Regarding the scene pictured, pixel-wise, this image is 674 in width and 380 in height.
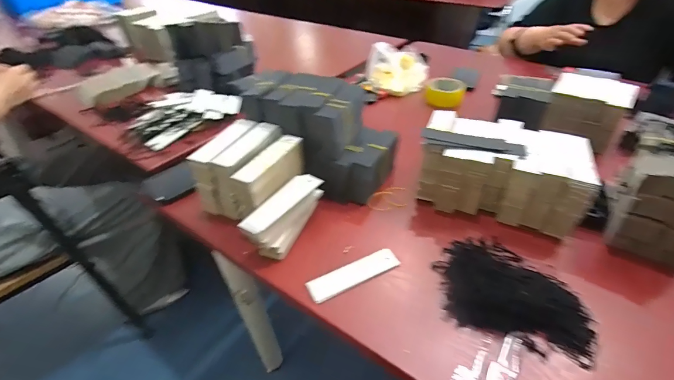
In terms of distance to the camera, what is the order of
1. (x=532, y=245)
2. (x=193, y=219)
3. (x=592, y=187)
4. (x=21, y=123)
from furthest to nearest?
(x=21, y=123) > (x=193, y=219) > (x=532, y=245) > (x=592, y=187)

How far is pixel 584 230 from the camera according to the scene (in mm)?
542

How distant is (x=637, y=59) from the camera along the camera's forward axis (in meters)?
1.354

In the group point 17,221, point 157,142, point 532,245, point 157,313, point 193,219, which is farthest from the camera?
point 157,313

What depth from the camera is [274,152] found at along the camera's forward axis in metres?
0.522

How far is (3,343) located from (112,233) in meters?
0.817

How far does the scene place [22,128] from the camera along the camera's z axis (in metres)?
1.747

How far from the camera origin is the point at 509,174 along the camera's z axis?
1.626ft

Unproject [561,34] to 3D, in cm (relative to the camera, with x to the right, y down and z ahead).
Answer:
(72.5, -50.1, 106.3)

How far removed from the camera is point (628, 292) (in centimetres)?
47.5

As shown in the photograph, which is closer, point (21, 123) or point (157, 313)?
point (157, 313)

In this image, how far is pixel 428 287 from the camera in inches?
17.76

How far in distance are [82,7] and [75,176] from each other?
1.029 meters

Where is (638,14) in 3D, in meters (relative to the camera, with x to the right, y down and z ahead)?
(1.202, -0.696, 1.296)

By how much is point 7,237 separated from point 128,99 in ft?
1.430

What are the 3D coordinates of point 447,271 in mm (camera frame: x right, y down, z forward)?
(153, 113, 460)

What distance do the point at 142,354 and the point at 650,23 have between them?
7.406 ft

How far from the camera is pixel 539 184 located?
1.557 feet

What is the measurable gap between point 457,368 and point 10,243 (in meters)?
1.062

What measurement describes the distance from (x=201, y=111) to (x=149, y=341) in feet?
2.925

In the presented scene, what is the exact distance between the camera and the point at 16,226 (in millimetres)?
868

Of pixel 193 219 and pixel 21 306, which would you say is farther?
pixel 21 306

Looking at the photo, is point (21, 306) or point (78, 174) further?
point (21, 306)
